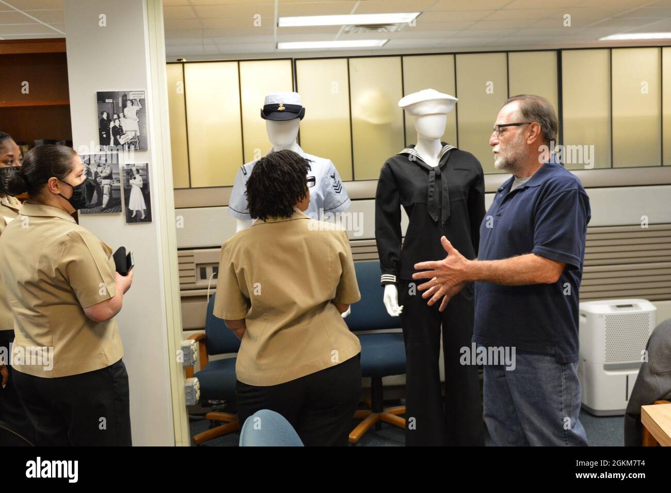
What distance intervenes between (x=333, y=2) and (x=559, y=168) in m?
2.71

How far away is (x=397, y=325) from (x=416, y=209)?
4.52 feet

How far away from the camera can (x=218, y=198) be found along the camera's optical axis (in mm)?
4051

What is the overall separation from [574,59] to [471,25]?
3.50ft

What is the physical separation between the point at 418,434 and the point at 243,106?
2659 mm

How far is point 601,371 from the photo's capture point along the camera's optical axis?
3752 millimetres

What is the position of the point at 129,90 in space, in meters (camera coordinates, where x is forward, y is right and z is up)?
(2.68, -0.98, 0.74)

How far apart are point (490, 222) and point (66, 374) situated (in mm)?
1719

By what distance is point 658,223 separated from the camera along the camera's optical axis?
4289mm

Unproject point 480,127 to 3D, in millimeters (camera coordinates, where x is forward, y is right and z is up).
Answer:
(4410, 1134, 932)

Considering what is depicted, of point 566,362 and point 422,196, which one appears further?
point 422,196

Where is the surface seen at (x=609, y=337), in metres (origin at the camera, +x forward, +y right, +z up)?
(3.77, 1.84, -0.61)

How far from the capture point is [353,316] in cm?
396

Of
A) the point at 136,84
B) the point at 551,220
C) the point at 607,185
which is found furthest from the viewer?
the point at 607,185

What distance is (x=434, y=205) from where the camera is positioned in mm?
2812

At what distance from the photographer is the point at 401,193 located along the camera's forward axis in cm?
291

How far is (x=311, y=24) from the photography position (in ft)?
15.7

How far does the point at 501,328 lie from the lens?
2.07 m

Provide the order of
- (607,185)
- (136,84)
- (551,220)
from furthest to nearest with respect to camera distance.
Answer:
(607,185) > (136,84) > (551,220)

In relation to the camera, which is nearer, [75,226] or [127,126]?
[75,226]

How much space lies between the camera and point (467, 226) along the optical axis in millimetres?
2873

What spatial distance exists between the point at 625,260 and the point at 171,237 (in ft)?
10.9

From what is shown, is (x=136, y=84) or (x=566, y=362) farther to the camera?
(x=136, y=84)
